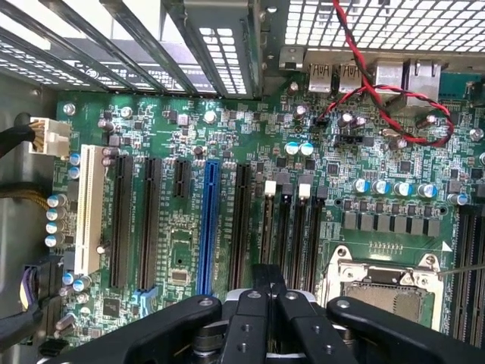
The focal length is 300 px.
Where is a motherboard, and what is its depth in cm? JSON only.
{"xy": [180, 192], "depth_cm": 19.4}
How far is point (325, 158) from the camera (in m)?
0.195
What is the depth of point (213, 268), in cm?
20.3
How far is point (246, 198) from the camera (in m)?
0.194
